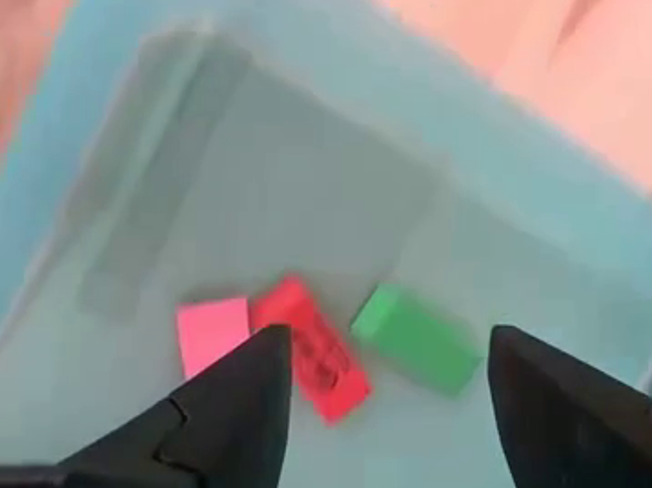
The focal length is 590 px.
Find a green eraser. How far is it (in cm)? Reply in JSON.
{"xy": [397, 326], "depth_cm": 20.8}
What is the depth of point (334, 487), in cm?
21.9
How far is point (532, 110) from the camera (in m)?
0.22
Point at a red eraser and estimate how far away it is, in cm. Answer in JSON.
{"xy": [332, 381], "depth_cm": 20.1}
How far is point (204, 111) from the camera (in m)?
0.18
